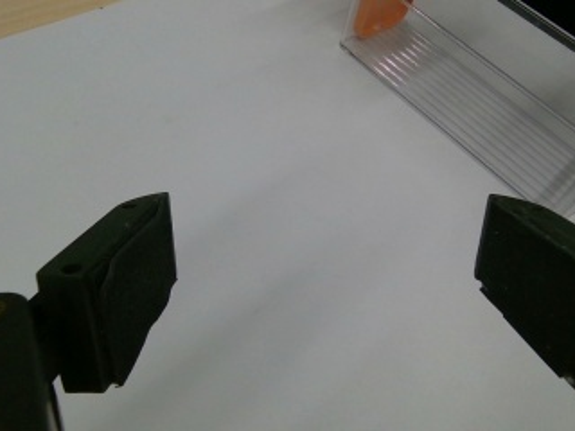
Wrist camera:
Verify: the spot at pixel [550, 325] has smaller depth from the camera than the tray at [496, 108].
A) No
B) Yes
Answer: B
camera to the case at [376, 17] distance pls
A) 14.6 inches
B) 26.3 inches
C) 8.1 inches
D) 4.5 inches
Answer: A
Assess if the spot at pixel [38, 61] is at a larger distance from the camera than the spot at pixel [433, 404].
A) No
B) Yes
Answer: B
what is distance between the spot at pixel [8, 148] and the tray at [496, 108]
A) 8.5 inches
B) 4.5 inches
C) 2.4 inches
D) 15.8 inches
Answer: D
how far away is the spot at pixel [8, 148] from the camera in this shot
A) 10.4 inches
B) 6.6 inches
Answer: A
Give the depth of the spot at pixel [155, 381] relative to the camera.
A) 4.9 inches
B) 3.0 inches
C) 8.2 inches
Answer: C
